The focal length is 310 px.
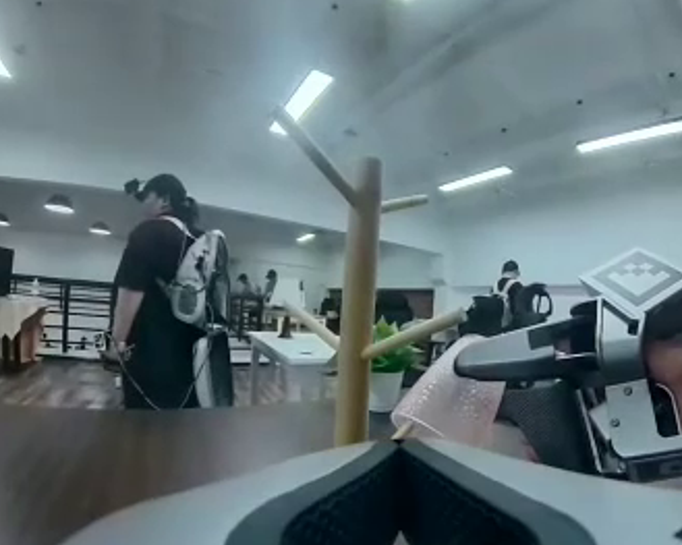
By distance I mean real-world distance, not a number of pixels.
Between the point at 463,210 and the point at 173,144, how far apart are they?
4838 mm

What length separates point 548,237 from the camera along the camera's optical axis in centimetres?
411.2

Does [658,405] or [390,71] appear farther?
[390,71]

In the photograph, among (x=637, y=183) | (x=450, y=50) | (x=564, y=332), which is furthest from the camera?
(x=637, y=183)

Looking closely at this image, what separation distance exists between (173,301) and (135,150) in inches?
140.03

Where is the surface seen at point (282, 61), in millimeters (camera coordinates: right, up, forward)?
(-708, 2372, 3206)

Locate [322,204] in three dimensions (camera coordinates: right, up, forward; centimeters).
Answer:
(-30.2, 107.6, 490.9)

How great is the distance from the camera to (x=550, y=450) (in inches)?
6.97

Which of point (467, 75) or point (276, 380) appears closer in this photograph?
point (467, 75)

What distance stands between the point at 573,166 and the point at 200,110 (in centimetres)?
538.8

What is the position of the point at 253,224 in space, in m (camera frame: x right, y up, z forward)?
(-1.595, 0.873, 5.715)

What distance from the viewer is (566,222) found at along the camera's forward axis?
3.87m

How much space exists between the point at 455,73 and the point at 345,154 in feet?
7.67

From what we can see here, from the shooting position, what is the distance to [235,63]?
3272 mm

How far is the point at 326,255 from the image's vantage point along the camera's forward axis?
254.65 inches

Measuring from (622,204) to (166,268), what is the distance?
195.47 inches

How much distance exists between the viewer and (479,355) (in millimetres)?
209

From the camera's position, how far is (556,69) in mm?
2387

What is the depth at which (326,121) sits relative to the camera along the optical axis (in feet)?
13.83

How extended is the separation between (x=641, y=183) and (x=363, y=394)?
4963 mm

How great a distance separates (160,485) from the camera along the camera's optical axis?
0.33m

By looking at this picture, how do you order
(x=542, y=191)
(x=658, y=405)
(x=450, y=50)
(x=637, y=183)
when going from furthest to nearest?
(x=542, y=191) → (x=637, y=183) → (x=450, y=50) → (x=658, y=405)
